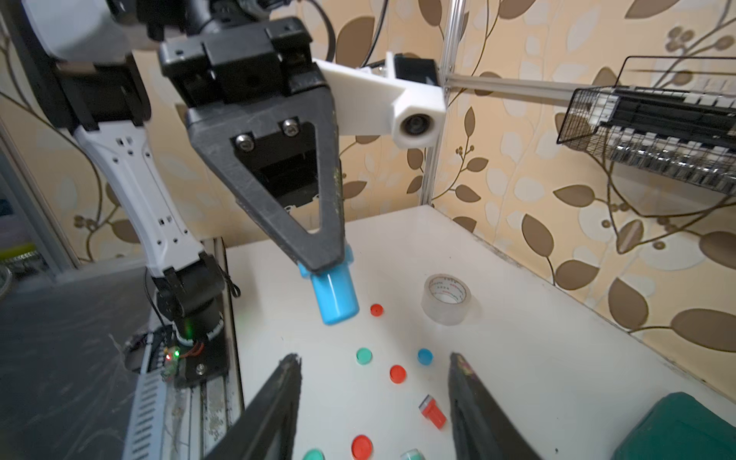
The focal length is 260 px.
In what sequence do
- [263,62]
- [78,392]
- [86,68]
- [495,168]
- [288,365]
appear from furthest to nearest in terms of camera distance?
[495,168] → [78,392] → [86,68] → [263,62] → [288,365]

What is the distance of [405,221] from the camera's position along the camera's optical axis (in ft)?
2.881

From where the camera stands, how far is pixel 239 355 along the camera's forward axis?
44.0cm

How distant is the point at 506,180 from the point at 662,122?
382 mm

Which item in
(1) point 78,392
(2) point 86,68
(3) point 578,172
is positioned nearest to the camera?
(2) point 86,68

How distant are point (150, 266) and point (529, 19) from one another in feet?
2.985

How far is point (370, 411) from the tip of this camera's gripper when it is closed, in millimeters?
352

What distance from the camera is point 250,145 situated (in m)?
0.129

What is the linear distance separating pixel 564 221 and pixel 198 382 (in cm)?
79.9

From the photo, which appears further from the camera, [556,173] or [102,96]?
[556,173]

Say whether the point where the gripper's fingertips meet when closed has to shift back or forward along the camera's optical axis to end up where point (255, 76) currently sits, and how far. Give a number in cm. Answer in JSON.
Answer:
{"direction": "forward", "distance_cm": 3.6}

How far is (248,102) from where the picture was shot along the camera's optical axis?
5.22 inches

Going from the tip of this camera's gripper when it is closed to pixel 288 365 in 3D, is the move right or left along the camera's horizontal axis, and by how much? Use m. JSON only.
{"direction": "left", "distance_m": 0.029}

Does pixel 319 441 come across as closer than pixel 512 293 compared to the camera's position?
Yes

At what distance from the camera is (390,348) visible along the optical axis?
0.469m

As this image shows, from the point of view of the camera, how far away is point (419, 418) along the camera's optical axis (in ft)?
1.234

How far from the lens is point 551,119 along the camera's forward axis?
612mm

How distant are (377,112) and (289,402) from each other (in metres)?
0.165

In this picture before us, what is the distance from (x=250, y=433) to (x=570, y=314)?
705 mm

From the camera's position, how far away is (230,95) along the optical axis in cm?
13.0

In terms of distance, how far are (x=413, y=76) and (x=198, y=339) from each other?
0.503m

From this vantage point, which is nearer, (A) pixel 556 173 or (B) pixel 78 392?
(B) pixel 78 392

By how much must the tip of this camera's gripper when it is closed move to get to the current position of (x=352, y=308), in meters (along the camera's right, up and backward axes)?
(-0.011, 0.014, -0.028)

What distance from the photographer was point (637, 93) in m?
0.367

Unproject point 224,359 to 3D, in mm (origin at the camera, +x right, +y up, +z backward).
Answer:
(-243, -203, -419)

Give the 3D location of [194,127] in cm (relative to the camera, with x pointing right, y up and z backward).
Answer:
(-8.6, 4.4, -12.3)

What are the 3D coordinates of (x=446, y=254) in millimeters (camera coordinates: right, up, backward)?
(206, -76, -733)
